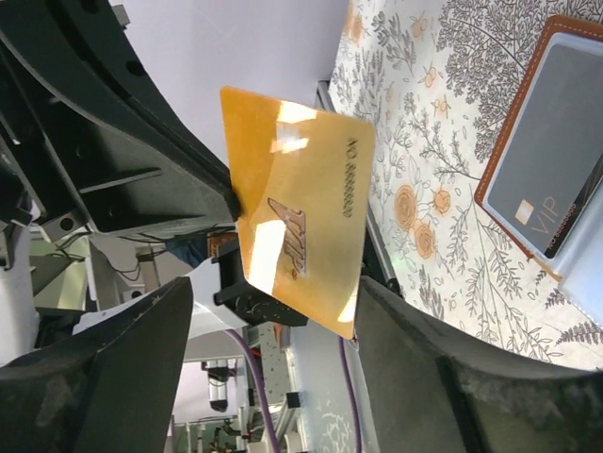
> I need the distance from the fingertips to the dark grey card located at 593,92.
154 mm
> Could you estimate how far the orange-gold card located at 298,146 is from the camera?
116 mm
> Exercise: find the lateral displacement from the fingertips to the orange-gold card located at 298,146.
8 mm to the right
